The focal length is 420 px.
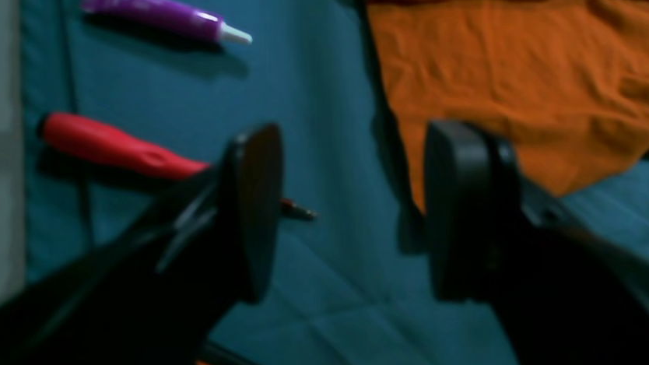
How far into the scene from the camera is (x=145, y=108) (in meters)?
0.241

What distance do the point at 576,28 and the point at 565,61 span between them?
0.038 meters

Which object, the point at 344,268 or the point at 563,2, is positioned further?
the point at 563,2

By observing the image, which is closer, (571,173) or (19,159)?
(19,159)

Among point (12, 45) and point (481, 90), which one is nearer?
point (12, 45)

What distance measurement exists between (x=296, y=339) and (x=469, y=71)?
0.218m

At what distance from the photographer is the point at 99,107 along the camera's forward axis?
0.235m

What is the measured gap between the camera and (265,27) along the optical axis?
269mm

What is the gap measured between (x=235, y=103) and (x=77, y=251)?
0.111 metres

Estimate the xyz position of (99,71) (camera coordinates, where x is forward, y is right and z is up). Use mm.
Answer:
(238, -119, 59)

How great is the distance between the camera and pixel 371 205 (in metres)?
0.265

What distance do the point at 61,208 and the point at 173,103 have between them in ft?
0.251

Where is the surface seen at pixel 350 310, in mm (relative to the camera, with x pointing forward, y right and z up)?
(248, 16, -75)

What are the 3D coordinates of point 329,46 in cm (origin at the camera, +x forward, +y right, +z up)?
(27.8, 0.4, 8.9)

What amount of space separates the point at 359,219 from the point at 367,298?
0.156 feet

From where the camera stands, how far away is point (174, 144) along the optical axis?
0.241m

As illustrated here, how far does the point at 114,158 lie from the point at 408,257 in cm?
17.3

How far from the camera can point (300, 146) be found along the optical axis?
260 mm

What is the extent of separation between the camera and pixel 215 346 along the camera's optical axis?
0.218 meters

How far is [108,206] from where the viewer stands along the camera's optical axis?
0.743 ft

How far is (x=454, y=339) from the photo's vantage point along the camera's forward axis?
10.30 inches
